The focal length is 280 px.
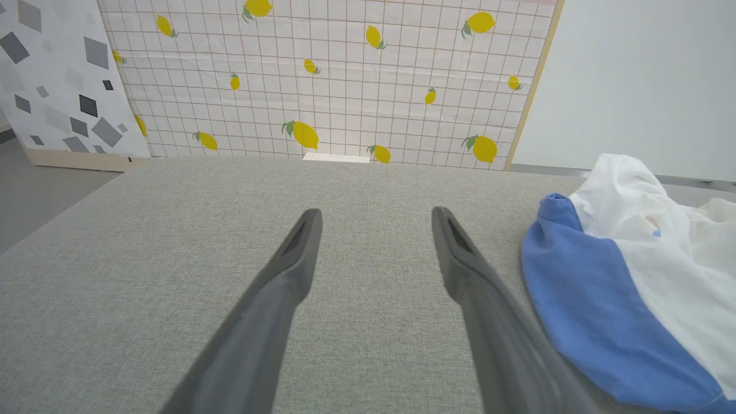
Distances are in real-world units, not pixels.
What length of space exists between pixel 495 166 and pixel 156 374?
38.92 inches

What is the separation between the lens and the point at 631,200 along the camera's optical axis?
0.206 meters

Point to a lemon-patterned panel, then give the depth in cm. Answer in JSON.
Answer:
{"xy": [345, 74], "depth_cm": 81.0}

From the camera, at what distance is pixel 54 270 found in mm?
225

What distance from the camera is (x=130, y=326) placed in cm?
18.7

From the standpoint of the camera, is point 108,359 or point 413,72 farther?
point 413,72

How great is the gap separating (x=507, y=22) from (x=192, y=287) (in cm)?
89.3

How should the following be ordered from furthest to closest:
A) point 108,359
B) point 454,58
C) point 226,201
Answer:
point 454,58, point 226,201, point 108,359

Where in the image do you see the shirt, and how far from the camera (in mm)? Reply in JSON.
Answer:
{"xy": [632, 275], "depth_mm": 183}

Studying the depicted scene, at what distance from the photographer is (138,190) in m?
0.337

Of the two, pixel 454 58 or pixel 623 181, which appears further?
pixel 454 58

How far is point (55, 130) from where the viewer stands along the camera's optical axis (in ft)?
3.061

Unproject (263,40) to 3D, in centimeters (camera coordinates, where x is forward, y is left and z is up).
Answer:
(76.9, 28.8, 43.8)

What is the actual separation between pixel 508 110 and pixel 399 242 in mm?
768

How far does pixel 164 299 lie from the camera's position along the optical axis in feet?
0.674

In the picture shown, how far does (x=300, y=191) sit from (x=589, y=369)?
0.300 m

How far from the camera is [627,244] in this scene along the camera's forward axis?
0.191 meters

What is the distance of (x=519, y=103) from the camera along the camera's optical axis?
0.832 m

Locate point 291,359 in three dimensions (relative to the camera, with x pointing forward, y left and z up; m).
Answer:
(0.175, 0.048, -0.102)
